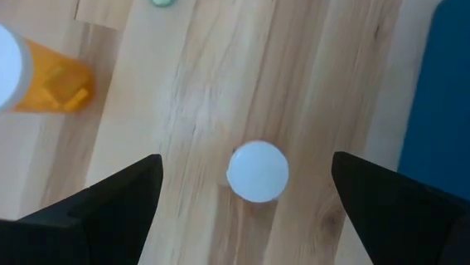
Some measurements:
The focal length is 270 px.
Drawing a vertical divider line midway between the larger orange bottle located at 3,71 and the small white cap located at 258,172, which side of it is the small white cap located at 258,172 on, right or left? Answer: right
Would sliding the larger orange bottle located at 3,71 rightward in the image start closing the horizontal gap to the small white cap located at 258,172? Answer: yes
